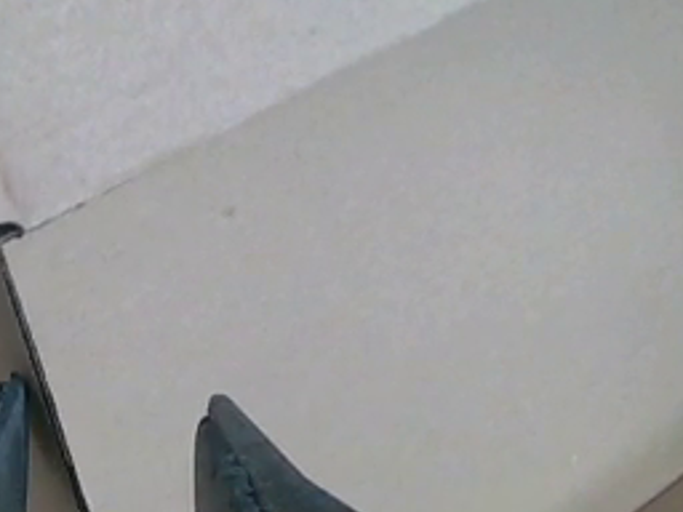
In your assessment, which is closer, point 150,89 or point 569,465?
point 150,89

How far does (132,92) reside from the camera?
11.7cm

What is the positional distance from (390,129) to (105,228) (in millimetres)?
71

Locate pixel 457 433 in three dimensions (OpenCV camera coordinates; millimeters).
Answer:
(28, 45, 273)

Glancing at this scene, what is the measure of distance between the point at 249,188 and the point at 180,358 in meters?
0.039

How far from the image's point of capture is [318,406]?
24.4cm

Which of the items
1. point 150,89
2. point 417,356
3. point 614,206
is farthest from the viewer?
point 614,206

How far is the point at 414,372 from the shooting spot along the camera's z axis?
0.259 meters

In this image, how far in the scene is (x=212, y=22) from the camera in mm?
124

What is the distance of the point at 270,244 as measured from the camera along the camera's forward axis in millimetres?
224

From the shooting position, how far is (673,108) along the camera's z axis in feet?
0.961

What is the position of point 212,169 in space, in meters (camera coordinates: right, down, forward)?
(-0.026, -0.017, 0.210)

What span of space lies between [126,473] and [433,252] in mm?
88

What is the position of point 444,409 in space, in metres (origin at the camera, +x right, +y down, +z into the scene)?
(0.024, 0.038, 0.268)

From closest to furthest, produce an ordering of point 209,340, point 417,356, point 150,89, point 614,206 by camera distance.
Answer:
point 150,89 < point 209,340 < point 417,356 < point 614,206

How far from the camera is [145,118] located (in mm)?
118

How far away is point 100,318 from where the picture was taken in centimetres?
20.3

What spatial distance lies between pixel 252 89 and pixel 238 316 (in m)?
0.103

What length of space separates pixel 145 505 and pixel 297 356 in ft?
0.155

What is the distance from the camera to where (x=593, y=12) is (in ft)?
0.875

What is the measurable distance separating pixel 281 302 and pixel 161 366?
0.031m

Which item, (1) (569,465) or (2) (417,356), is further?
(1) (569,465)

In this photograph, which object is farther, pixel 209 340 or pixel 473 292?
pixel 473 292
